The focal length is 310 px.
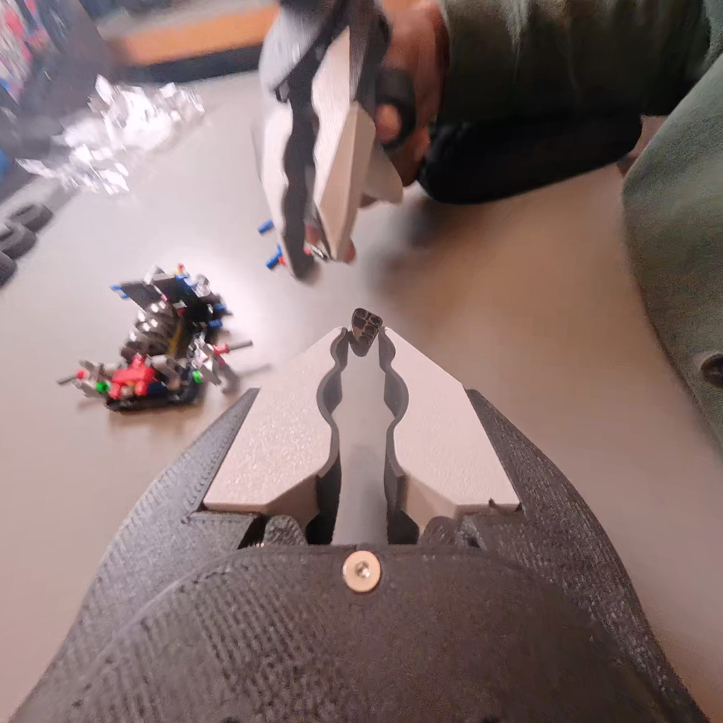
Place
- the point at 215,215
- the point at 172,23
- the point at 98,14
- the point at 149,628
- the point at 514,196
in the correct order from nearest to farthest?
1. the point at 149,628
2. the point at 514,196
3. the point at 215,215
4. the point at 172,23
5. the point at 98,14

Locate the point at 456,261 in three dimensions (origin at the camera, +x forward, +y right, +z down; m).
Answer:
(0.223, 0.069, -0.073)

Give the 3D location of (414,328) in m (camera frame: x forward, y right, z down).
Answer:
(0.201, 0.035, -0.022)

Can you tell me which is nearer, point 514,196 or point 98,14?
point 514,196

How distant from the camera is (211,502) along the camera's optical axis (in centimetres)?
6.4

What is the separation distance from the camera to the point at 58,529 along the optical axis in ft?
0.563

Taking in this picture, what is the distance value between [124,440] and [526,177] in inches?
13.45

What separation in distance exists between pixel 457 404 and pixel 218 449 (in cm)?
6.5

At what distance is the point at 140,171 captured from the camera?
1.237 ft

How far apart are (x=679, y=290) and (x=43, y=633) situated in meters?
0.359

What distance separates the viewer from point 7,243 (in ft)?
1.021

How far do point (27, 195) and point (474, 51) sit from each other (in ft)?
1.759

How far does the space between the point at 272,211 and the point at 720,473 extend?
0.246 meters

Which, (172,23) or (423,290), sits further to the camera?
(172,23)

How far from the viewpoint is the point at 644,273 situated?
0.185 meters

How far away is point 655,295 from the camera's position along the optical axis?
17.6cm

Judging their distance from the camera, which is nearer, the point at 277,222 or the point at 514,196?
the point at 277,222

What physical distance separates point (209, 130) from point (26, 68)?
226 millimetres

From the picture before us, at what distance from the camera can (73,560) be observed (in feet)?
0.532

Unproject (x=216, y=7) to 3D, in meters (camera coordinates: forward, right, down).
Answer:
(0.483, -0.227, -0.555)

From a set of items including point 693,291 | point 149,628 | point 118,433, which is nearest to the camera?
point 149,628

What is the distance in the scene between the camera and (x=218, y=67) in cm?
51.0

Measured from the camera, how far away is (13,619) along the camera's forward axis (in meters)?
0.153
